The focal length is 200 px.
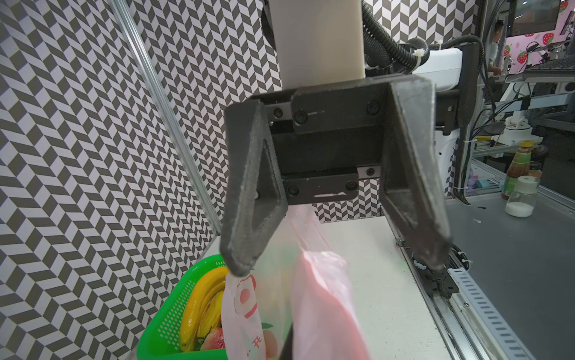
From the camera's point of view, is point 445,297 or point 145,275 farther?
point 145,275

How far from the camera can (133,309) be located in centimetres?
51.8

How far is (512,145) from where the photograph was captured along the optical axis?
100.7 centimetres

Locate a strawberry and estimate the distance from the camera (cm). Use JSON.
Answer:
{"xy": [214, 339], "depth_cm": 41.6}

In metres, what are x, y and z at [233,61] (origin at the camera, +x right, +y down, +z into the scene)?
(-0.227, -0.385, 0.619)

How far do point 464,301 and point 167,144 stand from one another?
3.080ft

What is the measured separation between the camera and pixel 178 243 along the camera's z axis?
678 millimetres

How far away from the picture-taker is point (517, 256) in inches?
20.34

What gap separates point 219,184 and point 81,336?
505mm

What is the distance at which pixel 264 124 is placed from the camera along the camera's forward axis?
4.14 inches

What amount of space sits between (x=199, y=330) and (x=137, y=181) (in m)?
0.419

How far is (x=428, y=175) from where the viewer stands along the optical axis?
0.226ft

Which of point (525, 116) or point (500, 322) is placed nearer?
point (500, 322)

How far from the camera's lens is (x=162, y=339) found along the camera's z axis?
0.426 m

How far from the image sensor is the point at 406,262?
567 mm

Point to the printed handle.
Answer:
[246,299]

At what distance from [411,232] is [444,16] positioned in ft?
2.495

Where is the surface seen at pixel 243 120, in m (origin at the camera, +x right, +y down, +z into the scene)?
(-0.030, -0.033, 0.095)

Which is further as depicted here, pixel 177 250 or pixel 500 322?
pixel 177 250
